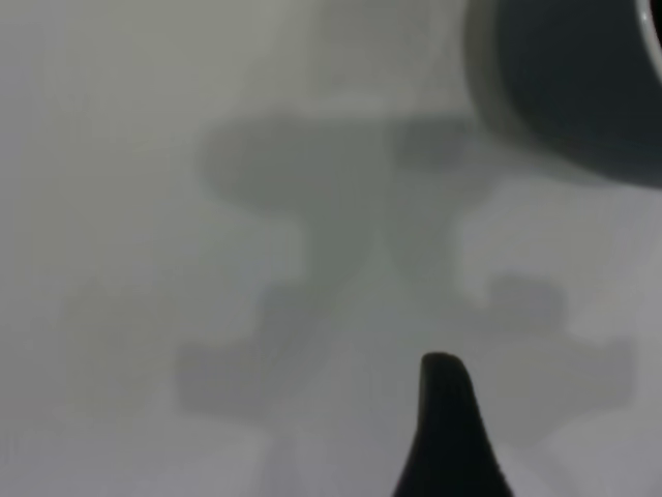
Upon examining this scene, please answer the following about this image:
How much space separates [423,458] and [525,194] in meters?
0.15

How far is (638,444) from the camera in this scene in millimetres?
239

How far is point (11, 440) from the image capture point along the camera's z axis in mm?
244

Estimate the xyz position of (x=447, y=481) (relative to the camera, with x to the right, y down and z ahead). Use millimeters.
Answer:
(15, 31, 88)

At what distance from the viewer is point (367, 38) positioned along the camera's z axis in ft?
0.71

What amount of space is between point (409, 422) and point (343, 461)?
0.492 feet

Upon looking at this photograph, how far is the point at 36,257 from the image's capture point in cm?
23.2

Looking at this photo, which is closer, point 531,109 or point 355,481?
point 531,109

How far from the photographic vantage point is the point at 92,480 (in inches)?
9.69

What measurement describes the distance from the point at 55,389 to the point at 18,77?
0.11 meters

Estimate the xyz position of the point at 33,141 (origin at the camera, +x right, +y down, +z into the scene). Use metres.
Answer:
(-0.107, -0.040, 0.224)

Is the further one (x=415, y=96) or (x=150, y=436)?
(x=150, y=436)

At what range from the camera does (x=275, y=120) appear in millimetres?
222

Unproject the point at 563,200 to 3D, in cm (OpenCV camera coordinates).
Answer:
(7.9, -2.0, 22.5)

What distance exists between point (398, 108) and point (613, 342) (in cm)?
11.5

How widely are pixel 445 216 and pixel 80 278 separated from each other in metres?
0.13

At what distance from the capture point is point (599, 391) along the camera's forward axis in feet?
0.78

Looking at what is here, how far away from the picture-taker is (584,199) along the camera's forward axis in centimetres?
22.5

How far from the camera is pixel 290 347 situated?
236mm

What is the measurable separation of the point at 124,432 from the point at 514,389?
0.485 feet
